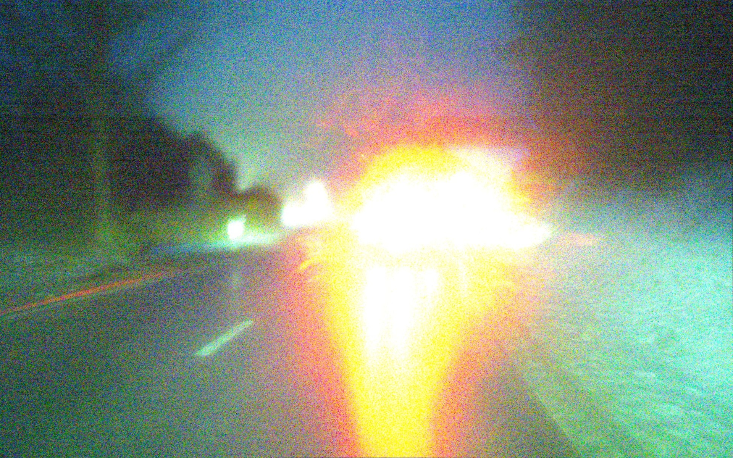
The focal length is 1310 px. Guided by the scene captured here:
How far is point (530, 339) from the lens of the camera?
14.6 meters

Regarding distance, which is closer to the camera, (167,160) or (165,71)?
(165,71)

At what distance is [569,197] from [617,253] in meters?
38.3

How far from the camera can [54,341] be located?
14.1m

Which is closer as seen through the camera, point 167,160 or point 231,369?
point 231,369

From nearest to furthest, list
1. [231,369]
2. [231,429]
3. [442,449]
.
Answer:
1. [442,449]
2. [231,429]
3. [231,369]

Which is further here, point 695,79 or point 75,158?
point 75,158

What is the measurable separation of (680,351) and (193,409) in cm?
657

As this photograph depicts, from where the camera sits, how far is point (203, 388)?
10.7 m

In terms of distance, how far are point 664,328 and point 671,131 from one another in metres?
14.4

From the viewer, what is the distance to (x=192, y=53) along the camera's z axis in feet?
121

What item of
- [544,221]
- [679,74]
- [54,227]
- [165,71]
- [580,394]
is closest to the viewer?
[580,394]

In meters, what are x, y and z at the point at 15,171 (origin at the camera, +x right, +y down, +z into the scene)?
(-8.73, -1.30, 32.76)

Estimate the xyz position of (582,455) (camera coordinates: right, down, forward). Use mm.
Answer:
(1355, 1423, 8123)

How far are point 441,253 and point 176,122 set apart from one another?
47.1 metres

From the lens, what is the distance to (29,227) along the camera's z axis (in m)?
32.4

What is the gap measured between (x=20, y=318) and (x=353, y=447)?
961 cm

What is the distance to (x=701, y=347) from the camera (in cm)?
1382

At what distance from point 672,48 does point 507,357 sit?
17681 millimetres

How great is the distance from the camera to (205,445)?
8.32 meters

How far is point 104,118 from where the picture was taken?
3128 centimetres

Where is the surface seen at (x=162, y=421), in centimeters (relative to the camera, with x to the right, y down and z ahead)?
(-140, 136, 909)

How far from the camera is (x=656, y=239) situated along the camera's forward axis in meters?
24.7
